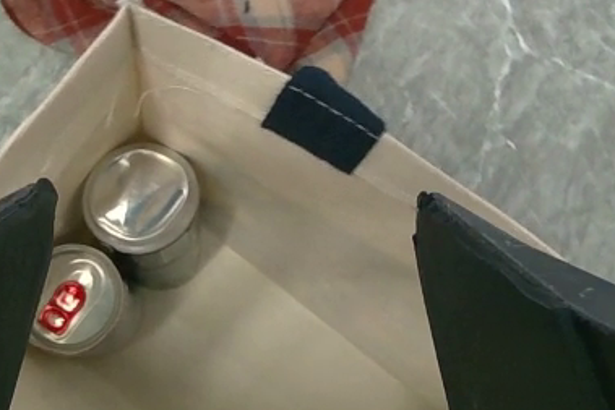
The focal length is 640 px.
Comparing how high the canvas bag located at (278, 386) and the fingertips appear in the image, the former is lower.
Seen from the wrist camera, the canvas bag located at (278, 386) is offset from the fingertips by 1.8 cm right.
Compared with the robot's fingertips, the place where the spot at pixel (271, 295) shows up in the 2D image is lower.
